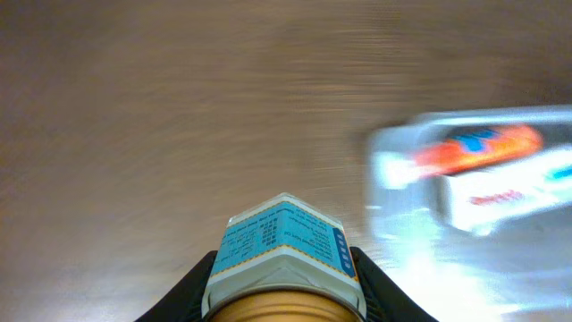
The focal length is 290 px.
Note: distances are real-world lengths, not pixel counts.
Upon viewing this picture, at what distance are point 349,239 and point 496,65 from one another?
22.3 centimetres

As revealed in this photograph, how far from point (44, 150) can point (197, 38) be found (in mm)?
162

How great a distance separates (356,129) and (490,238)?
0.185 meters

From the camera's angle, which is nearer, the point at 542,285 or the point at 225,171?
the point at 225,171

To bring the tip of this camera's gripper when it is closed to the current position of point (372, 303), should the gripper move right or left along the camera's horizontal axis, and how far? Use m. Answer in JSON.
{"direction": "right", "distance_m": 0.021}

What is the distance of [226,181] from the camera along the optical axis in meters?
0.264

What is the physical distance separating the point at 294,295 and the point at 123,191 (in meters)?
0.235

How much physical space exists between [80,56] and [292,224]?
0.259 metres

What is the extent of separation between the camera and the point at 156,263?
0.264m

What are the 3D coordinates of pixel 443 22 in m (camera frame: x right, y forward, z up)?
(0.149, 0.272, 0.132)

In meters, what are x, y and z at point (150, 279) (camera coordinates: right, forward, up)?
(-0.125, 0.264, -0.108)

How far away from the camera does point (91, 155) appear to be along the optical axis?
0.819 ft

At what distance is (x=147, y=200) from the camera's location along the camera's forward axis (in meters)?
0.258

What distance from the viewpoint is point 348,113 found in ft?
0.889

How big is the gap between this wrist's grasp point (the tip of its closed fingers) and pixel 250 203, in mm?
176

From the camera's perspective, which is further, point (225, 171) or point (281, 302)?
point (225, 171)

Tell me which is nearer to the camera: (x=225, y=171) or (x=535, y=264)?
(x=225, y=171)

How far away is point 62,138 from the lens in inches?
9.68

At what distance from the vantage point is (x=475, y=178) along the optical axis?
25.8 cm

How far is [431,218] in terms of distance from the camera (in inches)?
11.40

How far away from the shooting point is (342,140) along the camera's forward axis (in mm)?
273

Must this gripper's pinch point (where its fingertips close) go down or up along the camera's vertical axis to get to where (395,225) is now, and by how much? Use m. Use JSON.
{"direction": "down", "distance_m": 0.030}

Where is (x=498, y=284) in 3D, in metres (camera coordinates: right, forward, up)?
(0.226, 0.306, -0.131)

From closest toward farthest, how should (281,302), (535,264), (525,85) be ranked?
(281,302) < (525,85) < (535,264)

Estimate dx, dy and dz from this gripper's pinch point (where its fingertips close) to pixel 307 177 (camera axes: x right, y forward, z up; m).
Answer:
(0.020, 0.177, 0.019)

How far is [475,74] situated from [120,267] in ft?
1.246

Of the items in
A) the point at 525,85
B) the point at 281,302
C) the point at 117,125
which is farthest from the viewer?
the point at 525,85
